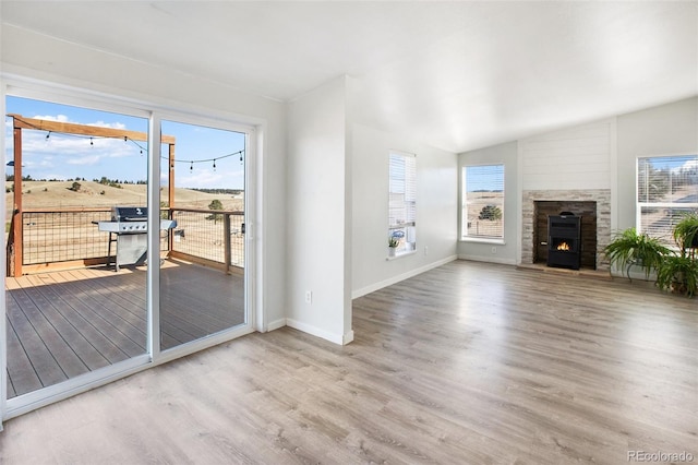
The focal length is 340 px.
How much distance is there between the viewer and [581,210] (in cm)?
660

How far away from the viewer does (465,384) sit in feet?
8.08

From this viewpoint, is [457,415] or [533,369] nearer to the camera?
[457,415]

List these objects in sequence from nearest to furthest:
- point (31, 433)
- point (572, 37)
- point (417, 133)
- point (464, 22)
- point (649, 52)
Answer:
point (31, 433) → point (464, 22) → point (572, 37) → point (649, 52) → point (417, 133)

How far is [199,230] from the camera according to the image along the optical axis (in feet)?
10.2

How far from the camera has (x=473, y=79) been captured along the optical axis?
3479mm

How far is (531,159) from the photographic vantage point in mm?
6797

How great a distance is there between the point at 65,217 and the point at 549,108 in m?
5.67

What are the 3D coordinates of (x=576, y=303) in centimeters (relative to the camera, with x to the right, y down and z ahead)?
(294, 92, 445)

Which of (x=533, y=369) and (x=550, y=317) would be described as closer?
(x=533, y=369)

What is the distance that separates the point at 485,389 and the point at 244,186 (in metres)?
2.70

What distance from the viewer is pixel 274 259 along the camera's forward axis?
3523 millimetres

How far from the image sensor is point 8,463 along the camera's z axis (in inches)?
66.5

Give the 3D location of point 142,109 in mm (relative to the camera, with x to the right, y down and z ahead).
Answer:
(-1582, -939, 2635)

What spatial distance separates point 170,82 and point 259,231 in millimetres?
1462

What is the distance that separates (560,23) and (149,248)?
362cm

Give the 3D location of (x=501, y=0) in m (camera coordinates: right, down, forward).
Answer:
(0.99, -1.51, 2.25)

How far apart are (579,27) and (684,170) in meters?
4.50

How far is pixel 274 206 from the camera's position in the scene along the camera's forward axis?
11.5 feet

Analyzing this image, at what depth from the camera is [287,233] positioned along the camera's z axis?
11.8 ft

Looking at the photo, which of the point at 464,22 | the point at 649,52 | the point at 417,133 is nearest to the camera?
the point at 464,22

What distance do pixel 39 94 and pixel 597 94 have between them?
5.84 meters

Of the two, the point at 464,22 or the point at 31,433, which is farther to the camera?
the point at 464,22
